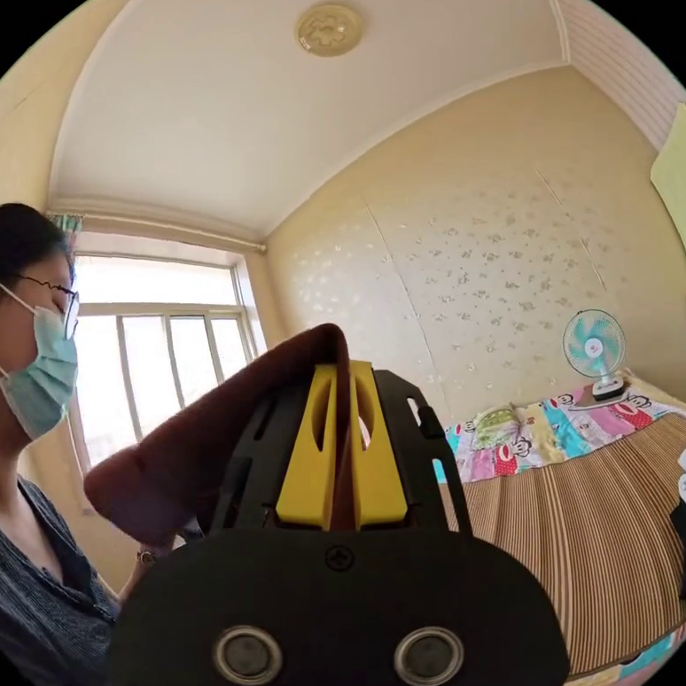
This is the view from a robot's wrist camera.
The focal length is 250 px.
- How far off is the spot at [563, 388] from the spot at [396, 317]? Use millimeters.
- My estimate is 1193 mm.
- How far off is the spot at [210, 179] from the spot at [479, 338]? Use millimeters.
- My estimate is 2295 mm.
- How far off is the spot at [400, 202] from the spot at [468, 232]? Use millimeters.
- My estimate is 559 mm.
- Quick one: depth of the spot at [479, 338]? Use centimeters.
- The camera is 143.5 cm from the spot at [479, 338].
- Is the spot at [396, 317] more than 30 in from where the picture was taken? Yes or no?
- yes
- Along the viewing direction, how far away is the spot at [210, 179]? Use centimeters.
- Around 161.8 cm.
